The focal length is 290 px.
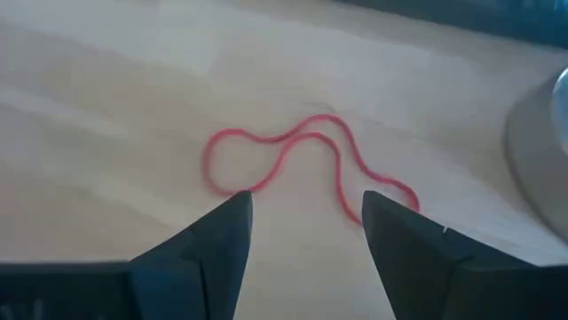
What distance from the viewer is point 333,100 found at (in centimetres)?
18.2

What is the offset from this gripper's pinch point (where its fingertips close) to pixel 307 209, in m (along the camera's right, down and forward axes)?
(0.002, 0.008, 0.043)

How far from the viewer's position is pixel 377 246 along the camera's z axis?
93 millimetres

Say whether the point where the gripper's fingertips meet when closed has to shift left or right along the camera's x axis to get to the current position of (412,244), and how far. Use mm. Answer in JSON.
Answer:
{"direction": "right", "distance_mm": 23}

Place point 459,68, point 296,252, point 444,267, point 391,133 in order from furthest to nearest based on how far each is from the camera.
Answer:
point 459,68 > point 391,133 > point 296,252 > point 444,267

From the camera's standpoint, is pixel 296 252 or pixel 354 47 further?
pixel 354 47

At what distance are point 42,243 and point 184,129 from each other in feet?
0.30

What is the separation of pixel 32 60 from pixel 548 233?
33.1cm

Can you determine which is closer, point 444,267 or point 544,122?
point 444,267

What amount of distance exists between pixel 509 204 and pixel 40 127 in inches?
10.80

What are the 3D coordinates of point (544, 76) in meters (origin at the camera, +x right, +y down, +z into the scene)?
(0.172, -0.054, 0.188)

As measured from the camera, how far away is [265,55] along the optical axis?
0.650 ft

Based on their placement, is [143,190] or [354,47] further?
[354,47]

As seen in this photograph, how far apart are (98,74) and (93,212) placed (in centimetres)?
9.8

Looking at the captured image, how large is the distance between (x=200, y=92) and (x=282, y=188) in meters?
0.08

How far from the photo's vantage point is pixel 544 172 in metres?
0.14

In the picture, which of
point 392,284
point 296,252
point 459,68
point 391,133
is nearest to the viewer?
point 392,284

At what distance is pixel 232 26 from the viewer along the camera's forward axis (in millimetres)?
211

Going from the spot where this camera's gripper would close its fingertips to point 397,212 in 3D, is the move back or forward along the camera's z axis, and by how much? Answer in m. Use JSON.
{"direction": "back", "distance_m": 0.024}

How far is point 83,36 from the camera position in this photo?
0.21 meters

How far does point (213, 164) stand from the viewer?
0.16m

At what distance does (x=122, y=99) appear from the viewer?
0.18 m

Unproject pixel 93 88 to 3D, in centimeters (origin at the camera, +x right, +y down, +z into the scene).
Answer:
(-12.5, -4.7, 18.8)

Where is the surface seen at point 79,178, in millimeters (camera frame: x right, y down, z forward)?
(-115, 10, 161)

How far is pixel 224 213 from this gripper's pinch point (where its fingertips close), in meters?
0.04

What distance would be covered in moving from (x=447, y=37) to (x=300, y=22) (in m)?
0.11

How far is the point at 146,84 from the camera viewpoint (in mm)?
189
